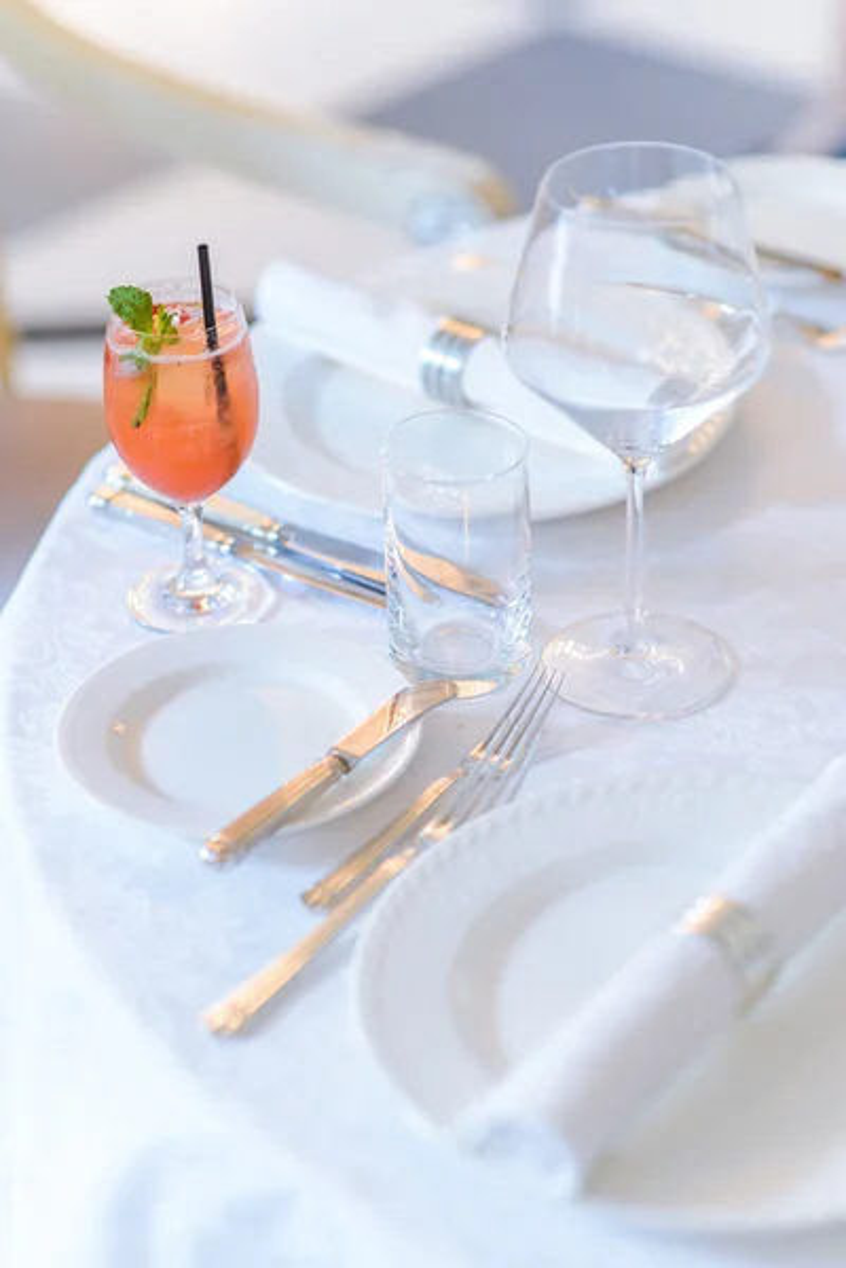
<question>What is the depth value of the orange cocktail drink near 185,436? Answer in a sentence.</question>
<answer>The distance from the camera to the orange cocktail drink near 185,436 is 114.0 cm.</answer>
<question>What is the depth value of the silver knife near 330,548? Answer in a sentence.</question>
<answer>The distance from the camera to the silver knife near 330,548 is 118.7 cm.</answer>
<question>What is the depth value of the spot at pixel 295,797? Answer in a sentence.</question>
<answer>The distance from the camera to the spot at pixel 295,797 is 100.3 cm.</answer>
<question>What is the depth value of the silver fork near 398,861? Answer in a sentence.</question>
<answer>The distance from the camera to the silver fork near 398,861 is 98.5 cm.</answer>
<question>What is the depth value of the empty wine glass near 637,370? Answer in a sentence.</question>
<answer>The distance from the camera to the empty wine glass near 637,370 is 110.5 cm.</answer>
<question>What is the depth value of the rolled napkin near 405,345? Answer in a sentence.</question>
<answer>The distance from the camera to the rolled napkin near 405,345 is 127.3 cm.</answer>
